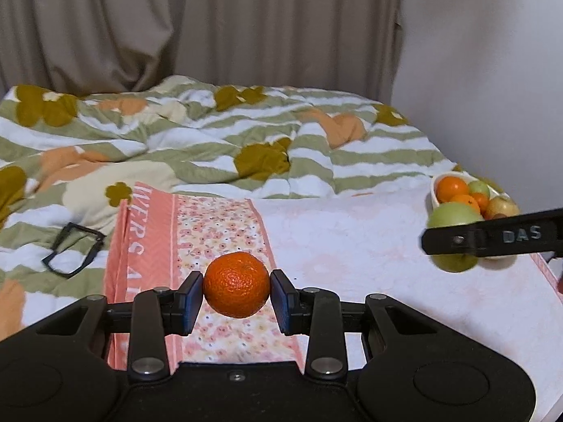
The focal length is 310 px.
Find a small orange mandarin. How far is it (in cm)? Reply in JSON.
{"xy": [236, 284], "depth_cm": 13.9}
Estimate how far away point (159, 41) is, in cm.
106.0
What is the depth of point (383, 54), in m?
1.262
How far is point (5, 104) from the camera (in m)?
0.760
